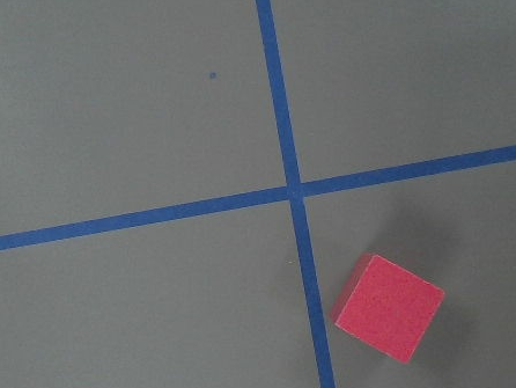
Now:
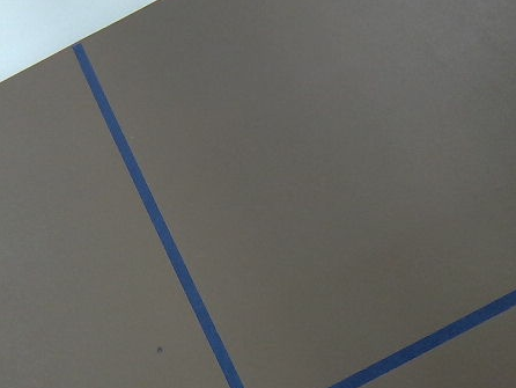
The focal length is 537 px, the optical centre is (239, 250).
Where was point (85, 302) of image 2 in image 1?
out of view
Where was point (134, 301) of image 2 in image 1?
[198, 11]
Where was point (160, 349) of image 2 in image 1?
[213, 74]
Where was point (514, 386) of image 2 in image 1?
out of view
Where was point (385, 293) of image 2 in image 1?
[483, 87]
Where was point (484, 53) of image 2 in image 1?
out of view
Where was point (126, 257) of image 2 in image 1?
out of view
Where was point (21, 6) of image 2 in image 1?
out of view
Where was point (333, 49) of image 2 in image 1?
out of view
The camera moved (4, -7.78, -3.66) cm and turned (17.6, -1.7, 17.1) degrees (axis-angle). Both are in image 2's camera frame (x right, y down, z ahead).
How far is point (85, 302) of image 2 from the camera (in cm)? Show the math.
Match in image 1: out of view, so can't triangulate
Depth: about 46.1 cm
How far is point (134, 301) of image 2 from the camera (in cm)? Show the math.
Match in image 1: (198, 11)
Lens distortion: small
Without the rotation = (198, 11) rotated by (-17.6, 1.7, -17.1) degrees = (177, 206)
Parallax in y = 206 - 301 = -95 px
Pixels from centre = 206 - 250 = -44 px
Depth = (focal length * move down - pixels from centre * move ahead) / parallax = (537 * (-7.78) - (-44) * (-3.66)) / (-95) = (-4177.86 - 161.04) / (-95) = -4338.9 / (-95) = 45.7 cm
